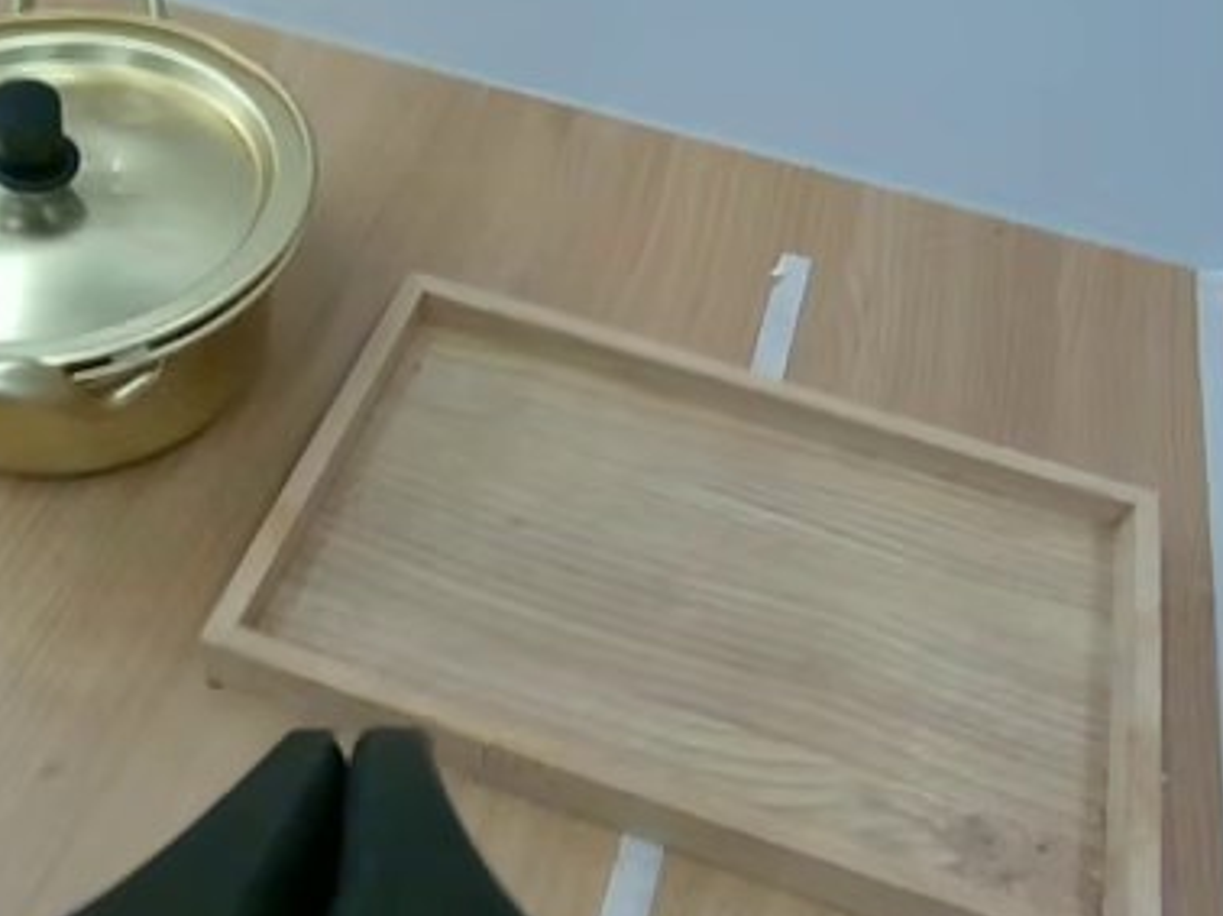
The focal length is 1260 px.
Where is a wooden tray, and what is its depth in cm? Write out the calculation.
Position in the image: (716, 593)
Endpoints: (303, 454), (1160, 757)
Size in pixels = √((1160 − 303)² + (757 − 454)²) = 909 px
Actual size ≈ 26.0 cm
Depth = focal length × actual size / size in pixels = 1260 × 26.0 / 909 = 36.0 cm
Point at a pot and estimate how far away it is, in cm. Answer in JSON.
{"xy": [30, 244], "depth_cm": 36.5}
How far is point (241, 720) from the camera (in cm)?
35.6
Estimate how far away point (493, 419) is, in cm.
42.1
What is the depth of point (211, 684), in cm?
36.1
